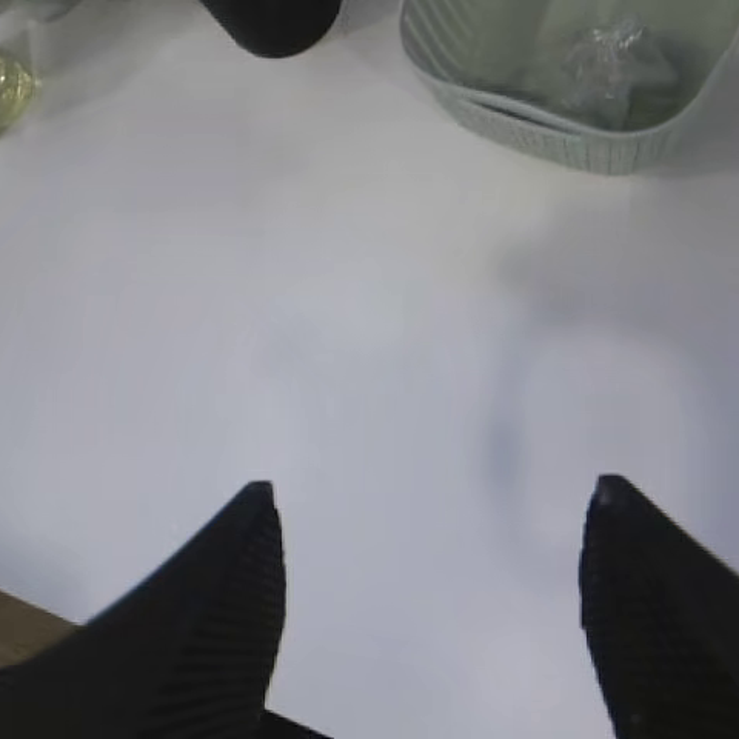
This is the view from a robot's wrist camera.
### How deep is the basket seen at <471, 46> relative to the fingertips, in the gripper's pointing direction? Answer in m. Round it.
Still 0.37 metres.

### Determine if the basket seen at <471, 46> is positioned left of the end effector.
No.

